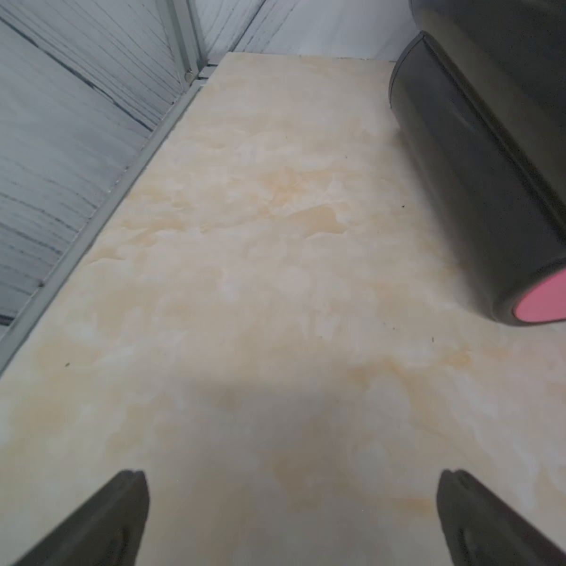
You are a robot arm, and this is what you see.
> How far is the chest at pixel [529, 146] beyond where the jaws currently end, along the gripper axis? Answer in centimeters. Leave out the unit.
8.1
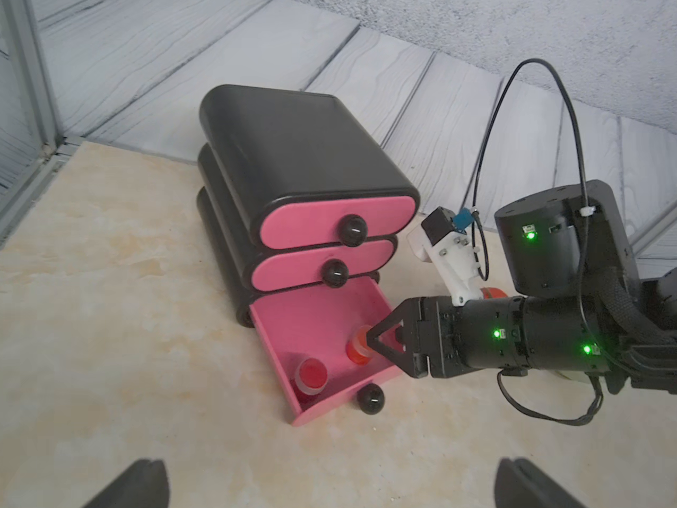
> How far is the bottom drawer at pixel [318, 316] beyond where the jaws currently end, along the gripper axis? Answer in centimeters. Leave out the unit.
29.6
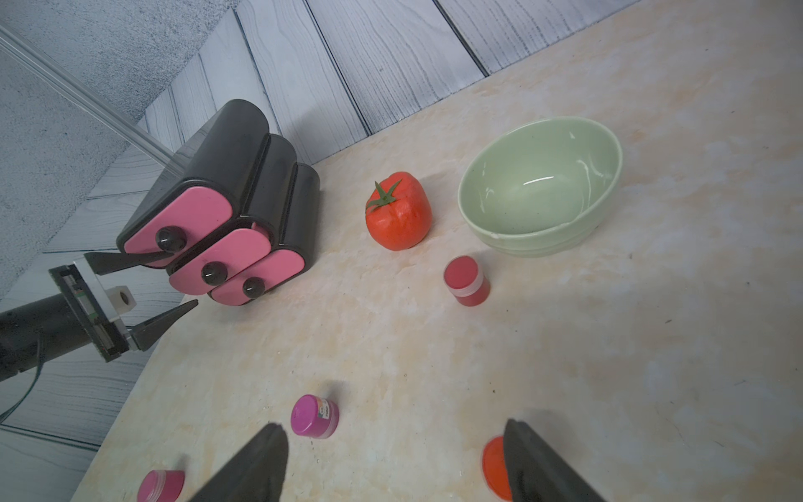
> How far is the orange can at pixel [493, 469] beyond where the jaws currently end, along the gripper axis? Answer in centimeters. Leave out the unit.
3.5
